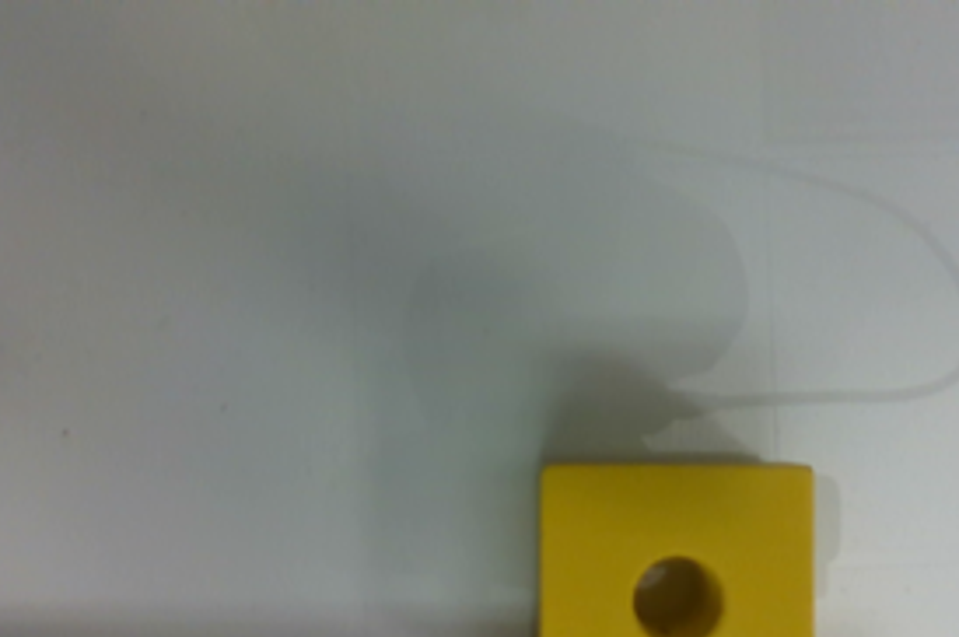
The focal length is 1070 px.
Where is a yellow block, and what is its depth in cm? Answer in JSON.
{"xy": [677, 565], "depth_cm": 21.5}
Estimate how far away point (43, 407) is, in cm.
22.1
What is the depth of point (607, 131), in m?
0.23
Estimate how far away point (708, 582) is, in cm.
20.5
